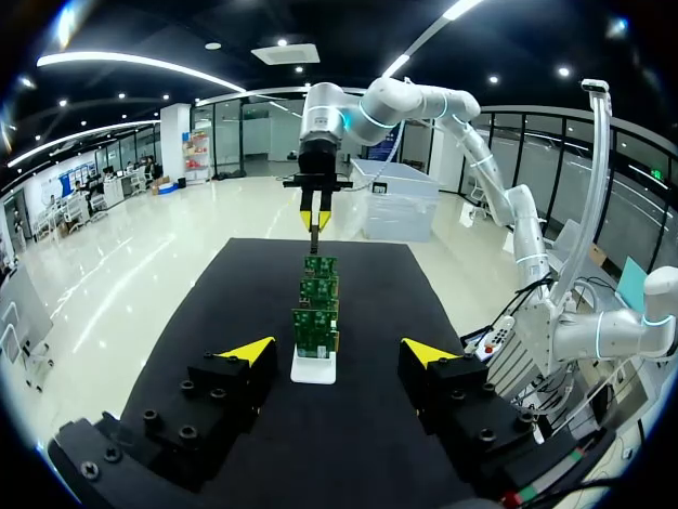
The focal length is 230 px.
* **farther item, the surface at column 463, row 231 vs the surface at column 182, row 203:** The surface at column 182, row 203.
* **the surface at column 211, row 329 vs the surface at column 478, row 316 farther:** The surface at column 478, row 316.
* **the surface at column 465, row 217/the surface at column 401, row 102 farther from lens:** The surface at column 465, row 217.
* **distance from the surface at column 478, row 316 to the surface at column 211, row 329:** 6 feet.
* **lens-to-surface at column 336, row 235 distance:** 9 feet.
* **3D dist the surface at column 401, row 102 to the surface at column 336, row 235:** 8 feet.
